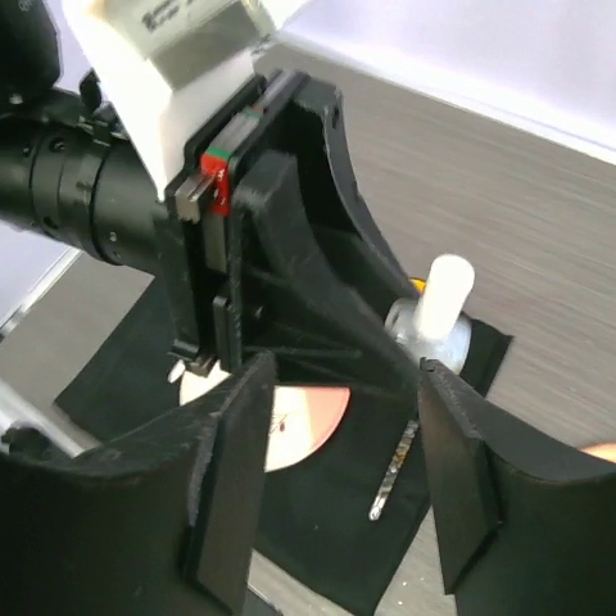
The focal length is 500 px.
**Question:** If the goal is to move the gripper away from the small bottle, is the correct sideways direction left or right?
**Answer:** Left

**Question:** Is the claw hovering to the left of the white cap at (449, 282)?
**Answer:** Yep

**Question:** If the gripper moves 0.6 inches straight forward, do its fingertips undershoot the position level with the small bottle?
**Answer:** Yep

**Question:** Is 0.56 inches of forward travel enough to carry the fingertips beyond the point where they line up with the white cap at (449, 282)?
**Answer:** Nope

